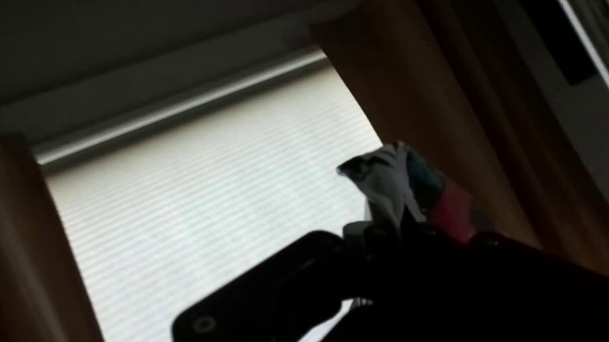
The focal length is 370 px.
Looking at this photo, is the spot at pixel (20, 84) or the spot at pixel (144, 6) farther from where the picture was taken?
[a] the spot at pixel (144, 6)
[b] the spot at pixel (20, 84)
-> [a]
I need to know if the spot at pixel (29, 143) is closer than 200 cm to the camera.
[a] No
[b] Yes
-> [b]
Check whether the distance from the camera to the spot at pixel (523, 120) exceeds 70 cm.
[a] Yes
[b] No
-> [a]
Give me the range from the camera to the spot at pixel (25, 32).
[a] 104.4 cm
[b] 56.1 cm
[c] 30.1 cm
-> [a]
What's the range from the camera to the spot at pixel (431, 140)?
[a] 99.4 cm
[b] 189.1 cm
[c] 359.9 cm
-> [a]
